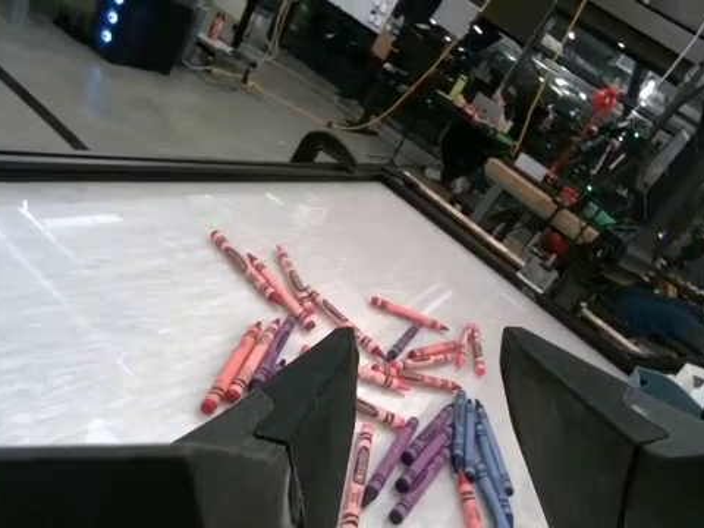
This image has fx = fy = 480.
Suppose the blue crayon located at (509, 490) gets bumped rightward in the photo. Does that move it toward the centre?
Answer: no
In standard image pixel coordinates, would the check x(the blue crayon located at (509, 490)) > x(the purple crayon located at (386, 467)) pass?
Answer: yes
